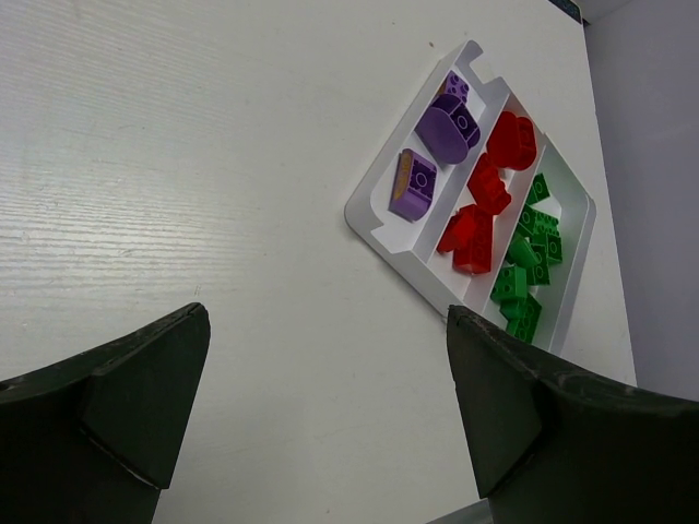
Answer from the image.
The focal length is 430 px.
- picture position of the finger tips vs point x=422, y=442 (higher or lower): Higher.
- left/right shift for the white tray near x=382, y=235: 41 mm to the right.
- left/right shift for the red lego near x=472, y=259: 132 mm to the right.
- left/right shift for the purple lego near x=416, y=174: 73 mm to the right.
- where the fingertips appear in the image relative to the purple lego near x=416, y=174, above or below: Below.
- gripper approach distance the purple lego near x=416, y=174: 233 mm.
